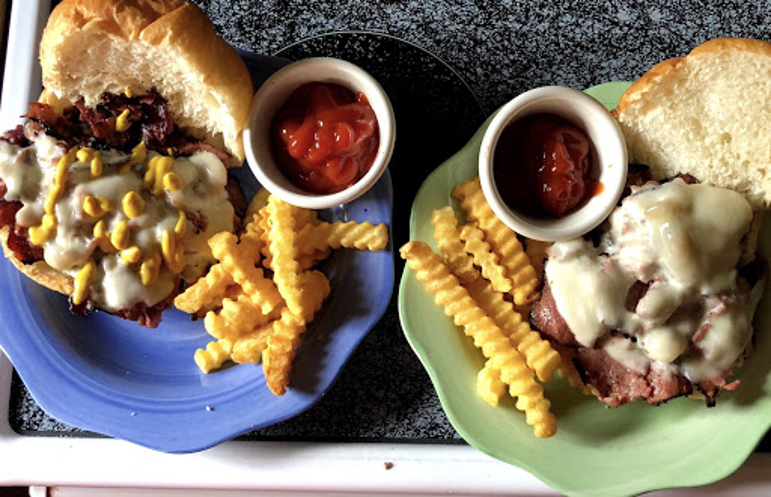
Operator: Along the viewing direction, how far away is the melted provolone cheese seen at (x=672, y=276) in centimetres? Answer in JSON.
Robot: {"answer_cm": 47.6}
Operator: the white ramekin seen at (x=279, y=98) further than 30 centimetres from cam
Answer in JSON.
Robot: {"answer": true}
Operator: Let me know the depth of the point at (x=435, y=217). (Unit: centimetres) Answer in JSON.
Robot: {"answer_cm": 49.7}
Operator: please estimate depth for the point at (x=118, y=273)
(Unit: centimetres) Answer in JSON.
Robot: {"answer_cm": 49.0}
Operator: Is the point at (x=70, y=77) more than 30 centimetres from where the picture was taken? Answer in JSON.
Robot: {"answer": true}
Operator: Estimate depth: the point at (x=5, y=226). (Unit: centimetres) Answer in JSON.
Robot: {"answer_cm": 49.3}
